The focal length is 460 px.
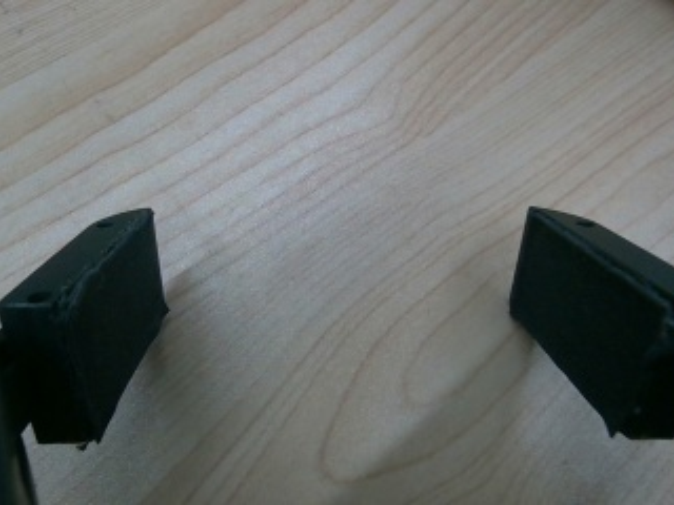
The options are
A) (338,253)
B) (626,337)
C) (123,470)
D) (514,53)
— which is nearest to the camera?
(626,337)

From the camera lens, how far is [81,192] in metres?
0.112

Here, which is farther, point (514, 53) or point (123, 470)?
point (514, 53)

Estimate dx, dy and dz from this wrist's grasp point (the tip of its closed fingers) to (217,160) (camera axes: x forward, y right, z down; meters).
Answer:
(0.011, -0.030, -0.020)

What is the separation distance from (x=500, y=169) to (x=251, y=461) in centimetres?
9.5

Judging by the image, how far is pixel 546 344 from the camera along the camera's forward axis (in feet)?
0.288

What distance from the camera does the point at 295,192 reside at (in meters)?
0.117

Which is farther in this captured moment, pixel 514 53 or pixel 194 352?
pixel 514 53

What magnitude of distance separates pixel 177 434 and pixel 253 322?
0.091 ft

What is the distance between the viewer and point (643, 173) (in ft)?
0.419

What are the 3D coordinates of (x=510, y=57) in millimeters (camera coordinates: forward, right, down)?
(141, 52, -59)

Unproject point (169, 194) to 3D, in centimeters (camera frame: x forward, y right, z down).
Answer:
(11.4, -4.3, -1.5)

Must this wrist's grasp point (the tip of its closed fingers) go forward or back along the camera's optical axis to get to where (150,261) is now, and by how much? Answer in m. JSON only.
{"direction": "back", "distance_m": 0.023}

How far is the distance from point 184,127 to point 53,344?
79 millimetres

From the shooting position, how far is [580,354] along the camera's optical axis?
3.07 inches

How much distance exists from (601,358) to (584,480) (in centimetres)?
3.9

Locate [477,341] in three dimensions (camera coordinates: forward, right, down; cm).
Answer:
(10.5, 3.1, 2.0)

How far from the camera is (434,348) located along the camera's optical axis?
104 millimetres

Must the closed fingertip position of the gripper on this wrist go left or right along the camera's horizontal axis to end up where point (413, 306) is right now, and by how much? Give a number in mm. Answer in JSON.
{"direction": "right", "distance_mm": 19}

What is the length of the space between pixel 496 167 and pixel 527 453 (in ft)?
0.231

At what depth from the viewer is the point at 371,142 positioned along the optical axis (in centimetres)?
12.5

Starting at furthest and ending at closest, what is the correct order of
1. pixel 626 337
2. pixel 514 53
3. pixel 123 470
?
pixel 514 53, pixel 123 470, pixel 626 337

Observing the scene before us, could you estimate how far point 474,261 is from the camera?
11.3 cm

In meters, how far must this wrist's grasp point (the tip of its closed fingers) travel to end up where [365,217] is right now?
0.012

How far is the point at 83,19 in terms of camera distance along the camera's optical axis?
0.441 ft

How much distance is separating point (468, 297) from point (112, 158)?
9.7 centimetres
